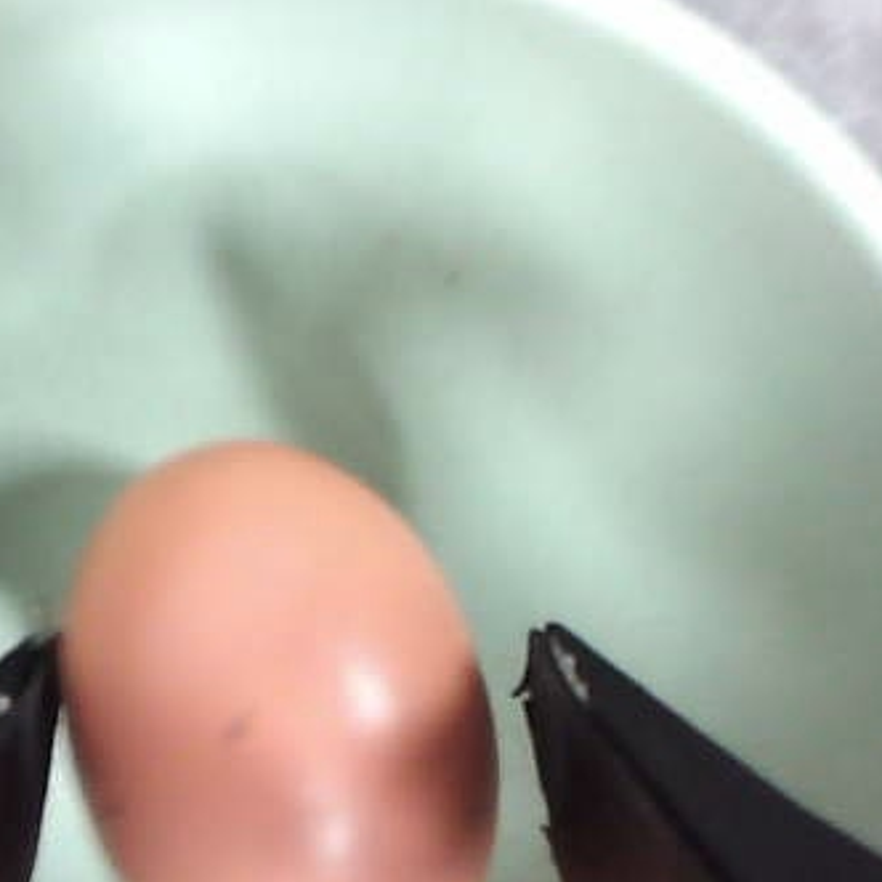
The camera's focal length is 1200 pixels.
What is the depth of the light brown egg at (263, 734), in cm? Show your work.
Real span ≈ 3.6 cm
Edges: (87, 785), (480, 672)
Apparent span = √((480 - 87)² + (785 - 672)²) = 409 px
Depth = focal length × real span / apparent span = 1200 × 3.6 / 409 = 10.6 cm
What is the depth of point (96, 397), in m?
0.141
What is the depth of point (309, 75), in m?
0.107
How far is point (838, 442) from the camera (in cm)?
11.2
